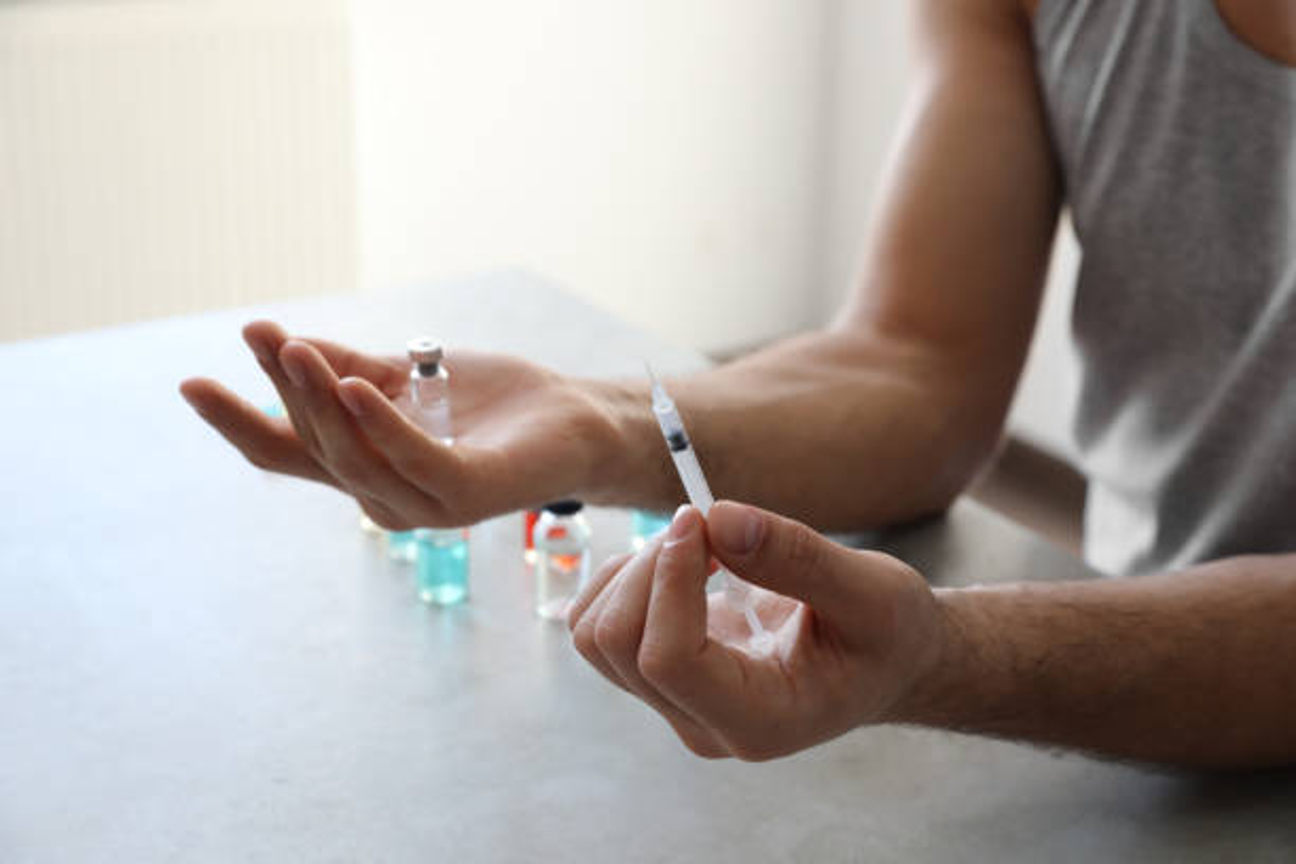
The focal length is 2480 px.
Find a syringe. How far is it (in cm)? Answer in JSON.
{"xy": [699, 496], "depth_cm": 88.3}
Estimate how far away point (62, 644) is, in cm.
102.6
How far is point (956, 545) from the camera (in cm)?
112.2
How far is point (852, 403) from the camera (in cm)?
114.4
